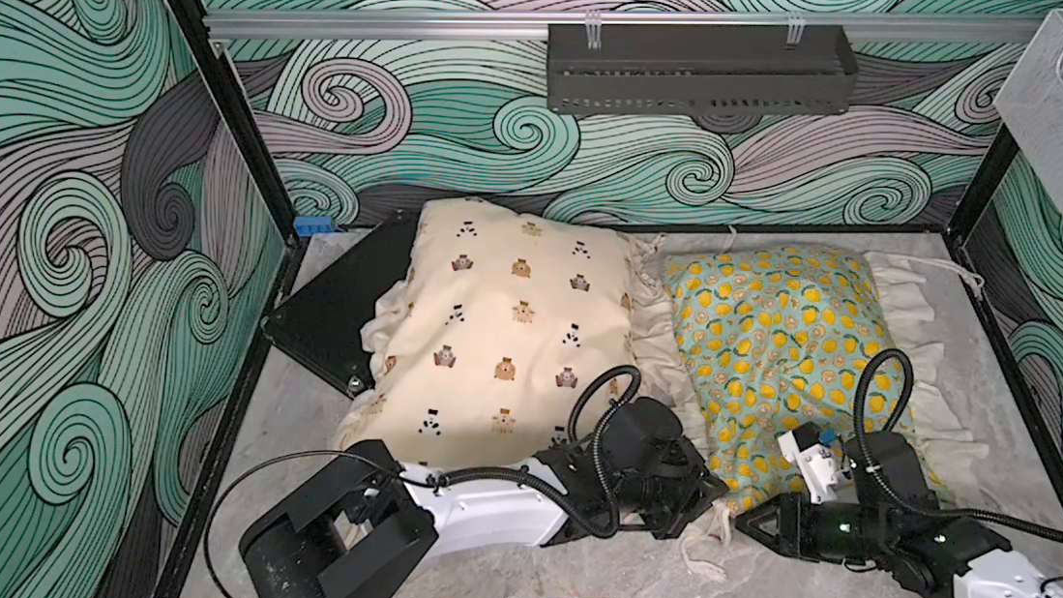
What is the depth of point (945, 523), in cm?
64.3
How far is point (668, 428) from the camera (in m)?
0.689
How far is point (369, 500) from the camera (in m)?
0.515
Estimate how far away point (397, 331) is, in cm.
94.0
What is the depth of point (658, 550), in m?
0.879
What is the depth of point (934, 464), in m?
0.912
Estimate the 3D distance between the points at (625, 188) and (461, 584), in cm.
68.1
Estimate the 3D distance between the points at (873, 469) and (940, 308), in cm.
57.2
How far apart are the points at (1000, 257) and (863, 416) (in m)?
0.662
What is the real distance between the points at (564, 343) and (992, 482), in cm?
60.1
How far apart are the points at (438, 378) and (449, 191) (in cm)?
44.5
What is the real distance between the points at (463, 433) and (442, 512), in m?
0.389
